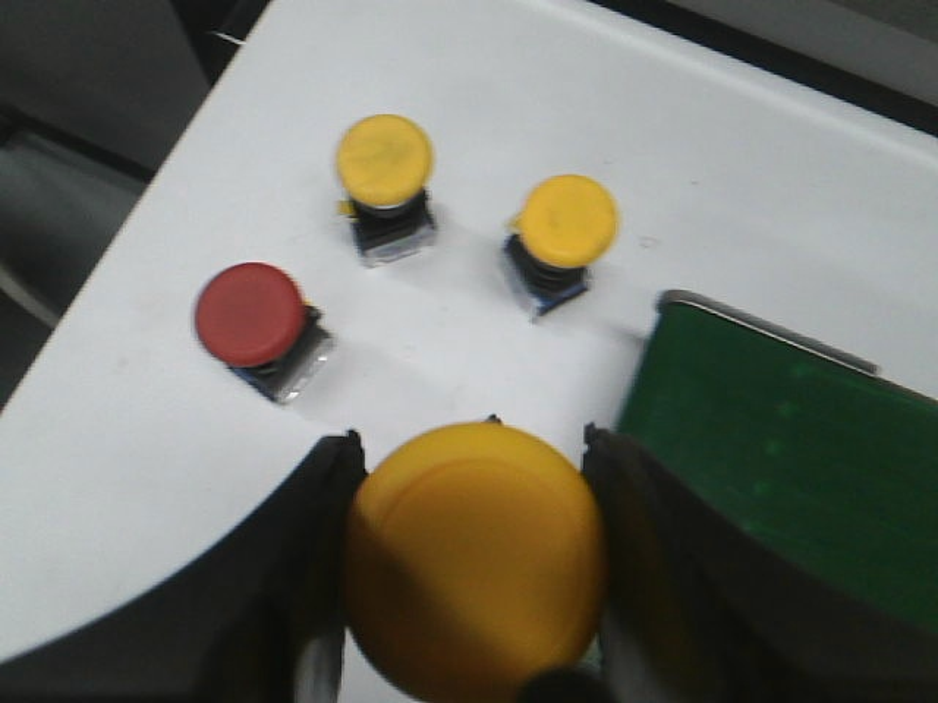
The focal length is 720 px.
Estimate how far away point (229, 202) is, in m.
0.352
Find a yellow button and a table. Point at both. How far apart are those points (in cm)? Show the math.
Yellow button: pixel (475, 548), depth ~ 9.8 cm
Table: pixel (616, 88), depth ~ 39.3 cm
Difference across the image ~ 17.6 cm
Depth difference = 39.3 - 9.8 = 29.5 cm
Straight-line distance = sqrt(difference across the image**2 + depth difference**2) = sqrt(17.6**2 + 29.5**2) = 34.4 cm
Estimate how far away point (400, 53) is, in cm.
38.9
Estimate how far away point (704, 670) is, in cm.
7.6
